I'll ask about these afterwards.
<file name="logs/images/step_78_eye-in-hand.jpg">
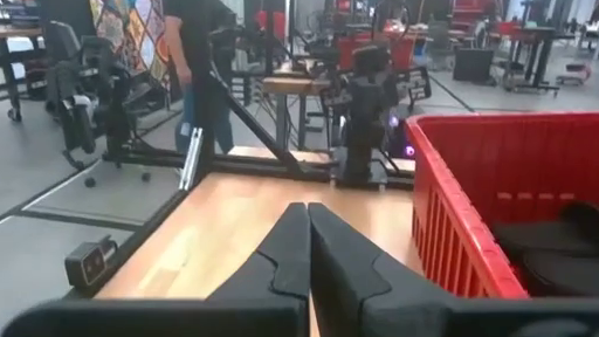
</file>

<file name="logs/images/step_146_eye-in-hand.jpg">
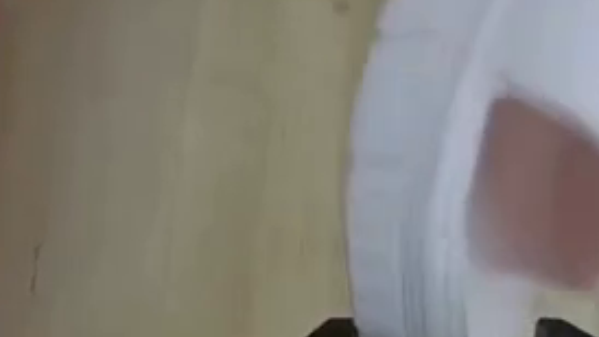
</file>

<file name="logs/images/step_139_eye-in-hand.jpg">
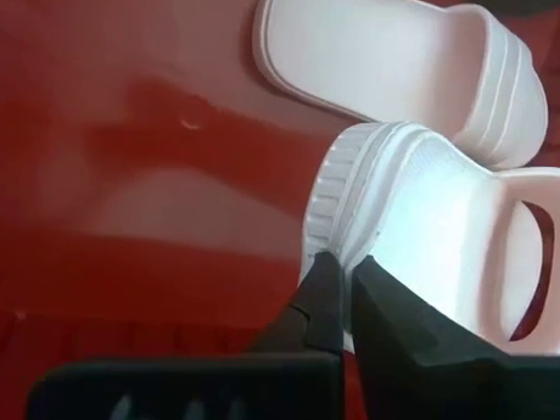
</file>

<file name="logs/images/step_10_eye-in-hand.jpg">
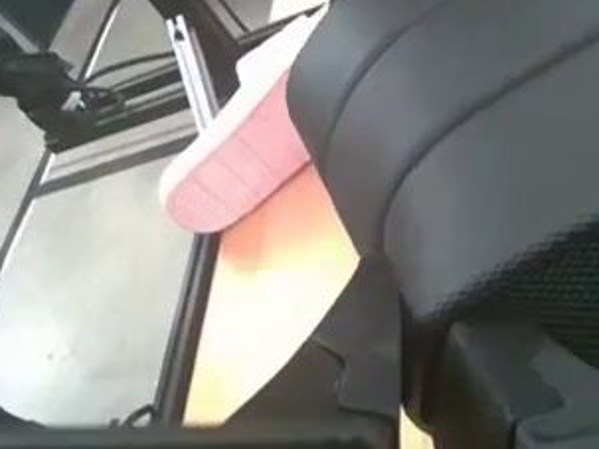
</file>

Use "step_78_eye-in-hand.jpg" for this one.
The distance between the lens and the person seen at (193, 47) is 81 cm.
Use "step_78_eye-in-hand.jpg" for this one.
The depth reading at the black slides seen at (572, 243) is 58 cm.
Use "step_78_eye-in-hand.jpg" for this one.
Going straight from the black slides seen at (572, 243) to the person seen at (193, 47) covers 77 cm.
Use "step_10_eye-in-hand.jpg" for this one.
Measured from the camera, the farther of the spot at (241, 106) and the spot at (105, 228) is the spot at (105, 228).
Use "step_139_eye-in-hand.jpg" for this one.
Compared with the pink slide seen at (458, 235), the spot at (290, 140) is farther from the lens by 13 cm.
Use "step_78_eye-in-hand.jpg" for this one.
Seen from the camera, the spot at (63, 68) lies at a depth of 76 cm.
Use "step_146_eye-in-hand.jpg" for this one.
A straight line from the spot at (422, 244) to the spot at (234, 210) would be 32 cm long.
